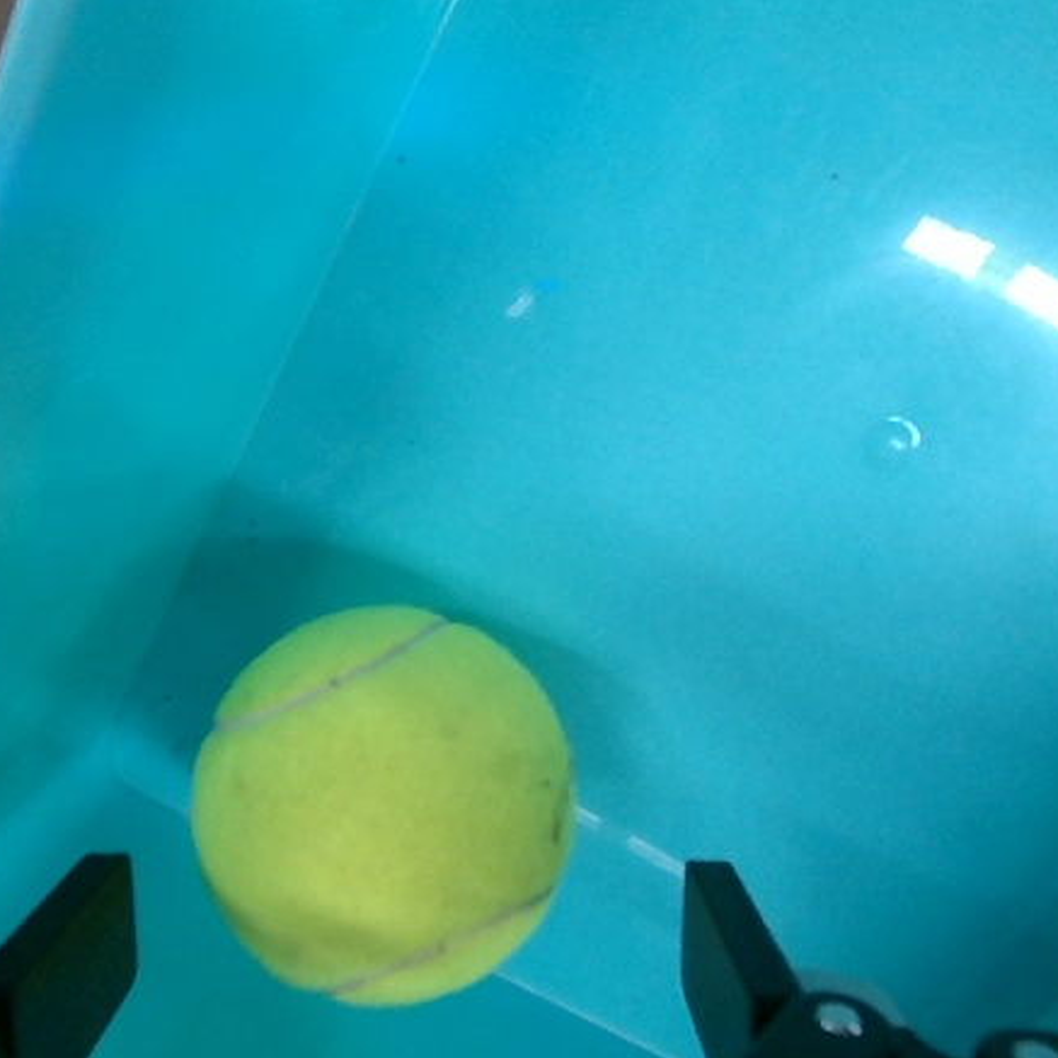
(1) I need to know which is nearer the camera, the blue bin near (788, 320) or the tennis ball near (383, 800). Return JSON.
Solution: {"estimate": "tennis ball"}
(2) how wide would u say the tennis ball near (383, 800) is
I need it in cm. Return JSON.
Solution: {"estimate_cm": 6.3}
